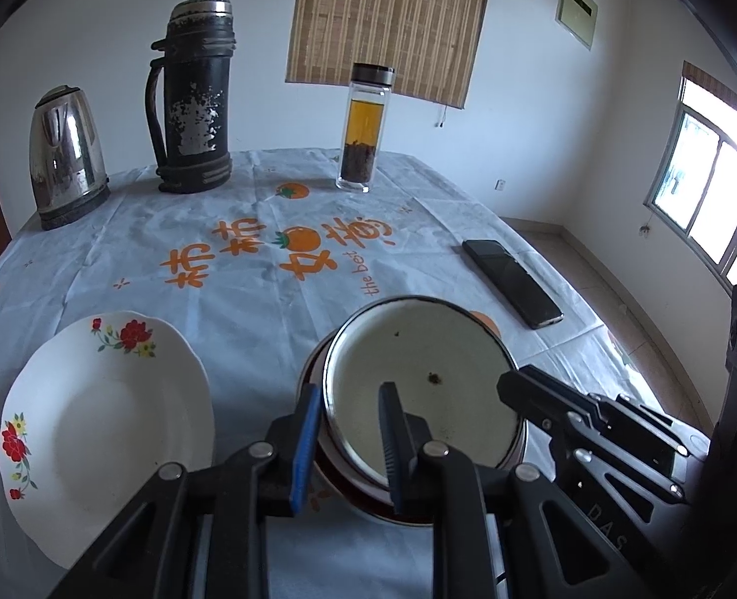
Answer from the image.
The extra depth of the black phone seen at 511,284 over the red bowl seen at 360,502 is 24.3 centimetres.
The z-distance from the camera to the worn black thermos seen at 191,101 is 31.2 centimetres.
Of the white enamel bowl seen at 424,353 and the tablecloth seen at 241,294, nearest the camera position is the white enamel bowl.
In this image, the depth of the point at 128,121 is roughly 104.1 centimetres.
The camera sees the point at 562,249 at a depth of 265.2 centimetres.
